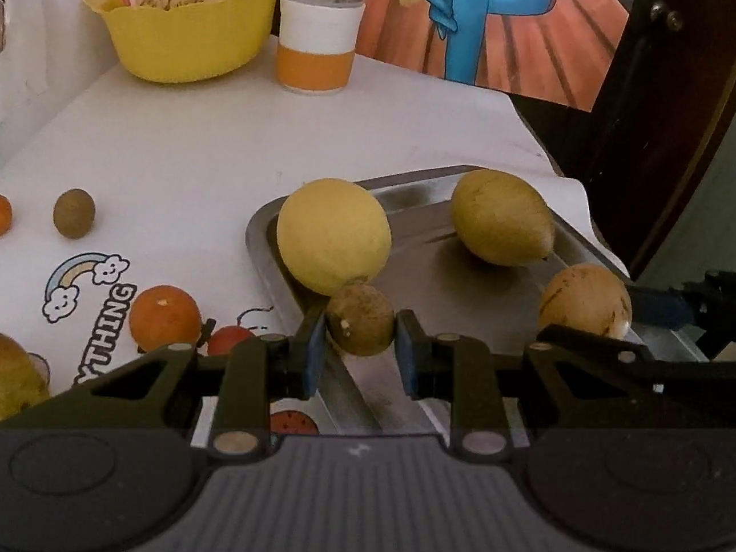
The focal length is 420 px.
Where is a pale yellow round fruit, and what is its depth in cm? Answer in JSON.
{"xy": [334, 235], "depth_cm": 18.8}
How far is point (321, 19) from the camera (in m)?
0.35
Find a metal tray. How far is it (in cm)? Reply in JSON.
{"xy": [417, 187], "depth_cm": 28.7}
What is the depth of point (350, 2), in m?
0.36
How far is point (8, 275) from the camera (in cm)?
17.8
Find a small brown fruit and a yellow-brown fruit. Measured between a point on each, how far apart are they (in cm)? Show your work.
Small brown fruit: pixel (361, 318), depth ≈ 13.8 cm
Yellow-brown fruit: pixel (502, 218), depth ≈ 22.3 cm
Offset in the image plane ≈ 8.5 cm
Depth offset = 22.3 - 13.8 = 8.5 cm
Total distance = sqrt(offset in the image plane^2 + depth offset^2) = sqrt(8.5^2 + 8.5^2) = 12.0 cm
